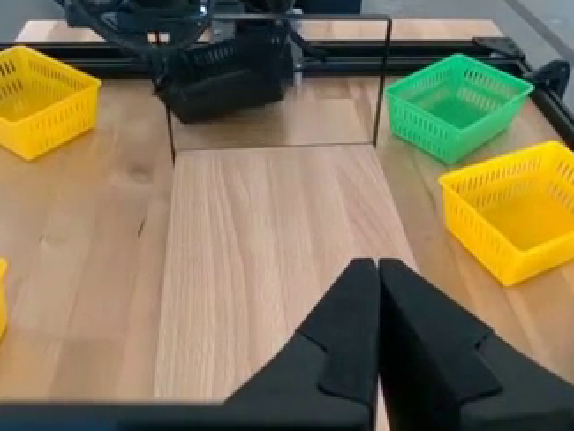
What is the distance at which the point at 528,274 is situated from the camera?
19.71 inches

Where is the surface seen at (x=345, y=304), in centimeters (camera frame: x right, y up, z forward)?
(0.9, -1.3, 8.3)

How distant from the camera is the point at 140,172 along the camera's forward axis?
619 millimetres

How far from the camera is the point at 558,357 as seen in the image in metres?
0.449

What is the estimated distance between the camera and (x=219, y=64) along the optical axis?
69.4 centimetres

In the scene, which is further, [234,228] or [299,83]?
[299,83]

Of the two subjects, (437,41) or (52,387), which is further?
(437,41)

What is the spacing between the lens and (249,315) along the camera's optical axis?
42.2 cm

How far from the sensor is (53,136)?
0.635m

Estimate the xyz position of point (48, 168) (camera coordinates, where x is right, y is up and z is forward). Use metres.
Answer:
(-0.252, 0.050, 0.621)

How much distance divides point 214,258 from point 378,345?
0.395 meters

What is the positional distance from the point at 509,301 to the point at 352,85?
387mm

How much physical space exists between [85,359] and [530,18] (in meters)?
3.364

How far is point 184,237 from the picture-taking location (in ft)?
1.575

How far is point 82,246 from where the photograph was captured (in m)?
0.536

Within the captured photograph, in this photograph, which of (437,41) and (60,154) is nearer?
(60,154)

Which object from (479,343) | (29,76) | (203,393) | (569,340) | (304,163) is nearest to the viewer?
(479,343)

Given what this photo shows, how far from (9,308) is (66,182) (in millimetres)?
164

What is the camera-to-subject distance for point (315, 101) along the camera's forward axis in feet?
2.405

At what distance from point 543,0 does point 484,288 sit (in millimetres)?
3483

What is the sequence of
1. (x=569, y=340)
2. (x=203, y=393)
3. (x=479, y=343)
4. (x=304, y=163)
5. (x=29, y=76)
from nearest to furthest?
(x=479, y=343) → (x=203, y=393) → (x=569, y=340) → (x=304, y=163) → (x=29, y=76)

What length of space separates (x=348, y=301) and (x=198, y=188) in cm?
45.4

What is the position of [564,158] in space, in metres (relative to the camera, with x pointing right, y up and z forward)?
(0.283, 0.059, 0.564)
